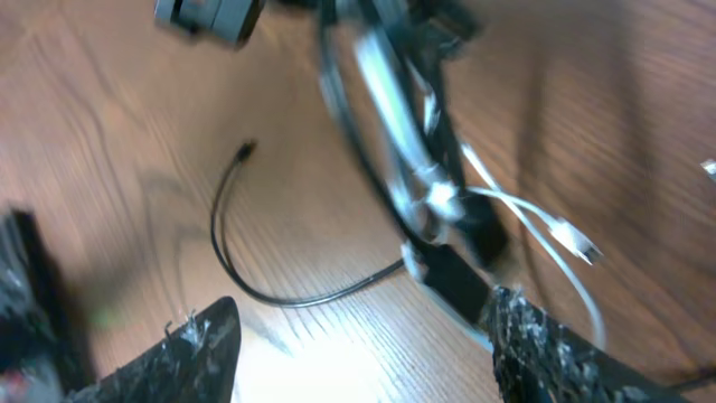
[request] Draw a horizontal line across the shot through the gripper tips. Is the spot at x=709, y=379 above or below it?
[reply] Below
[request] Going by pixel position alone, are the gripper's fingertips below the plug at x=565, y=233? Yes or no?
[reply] Yes
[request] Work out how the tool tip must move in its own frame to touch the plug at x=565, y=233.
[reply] Right 5.6 in, down 2.1 in, forward 5.7 in
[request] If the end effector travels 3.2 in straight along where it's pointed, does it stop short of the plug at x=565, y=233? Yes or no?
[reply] Yes
